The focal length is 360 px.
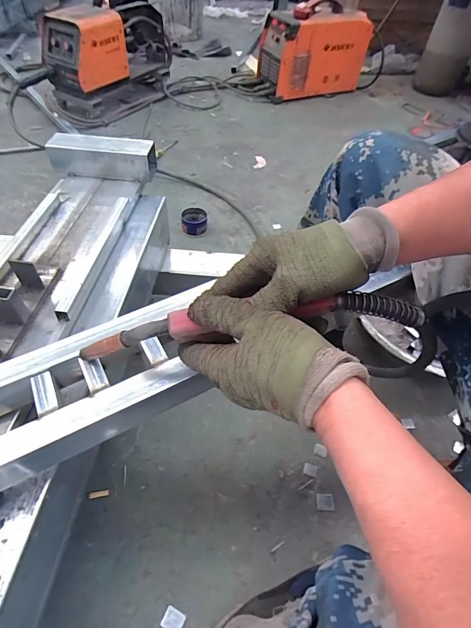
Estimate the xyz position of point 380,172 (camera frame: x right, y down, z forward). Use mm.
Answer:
(189, -186, 479)

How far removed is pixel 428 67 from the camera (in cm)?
177.4

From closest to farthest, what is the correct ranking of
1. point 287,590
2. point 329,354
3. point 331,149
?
1. point 329,354
2. point 287,590
3. point 331,149

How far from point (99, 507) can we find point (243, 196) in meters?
0.968

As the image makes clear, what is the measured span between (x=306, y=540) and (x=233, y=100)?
1.711m

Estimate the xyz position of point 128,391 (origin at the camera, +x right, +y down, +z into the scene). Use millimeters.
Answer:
(-110, 79, 363)

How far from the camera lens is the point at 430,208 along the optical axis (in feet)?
1.027

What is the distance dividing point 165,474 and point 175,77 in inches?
66.86

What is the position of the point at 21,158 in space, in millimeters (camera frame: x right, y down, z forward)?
(-737, -535, 1197)

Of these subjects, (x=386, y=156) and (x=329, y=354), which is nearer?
(x=329, y=354)

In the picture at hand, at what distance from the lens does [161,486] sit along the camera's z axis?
64.2 cm

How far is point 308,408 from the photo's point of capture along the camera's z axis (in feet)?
0.782

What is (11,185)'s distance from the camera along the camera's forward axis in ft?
3.612

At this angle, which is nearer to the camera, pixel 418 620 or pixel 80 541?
pixel 418 620

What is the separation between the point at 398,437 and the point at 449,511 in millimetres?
42

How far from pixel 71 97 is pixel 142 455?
138.9 centimetres

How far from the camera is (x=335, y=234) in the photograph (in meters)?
0.300

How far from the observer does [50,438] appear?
329 millimetres

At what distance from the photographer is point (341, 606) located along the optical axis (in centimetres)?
23.3

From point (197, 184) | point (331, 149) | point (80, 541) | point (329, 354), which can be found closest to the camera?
point (329, 354)

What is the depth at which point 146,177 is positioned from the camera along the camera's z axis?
0.715 metres

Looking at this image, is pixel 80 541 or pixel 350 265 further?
pixel 80 541

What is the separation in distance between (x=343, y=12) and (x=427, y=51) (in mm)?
503
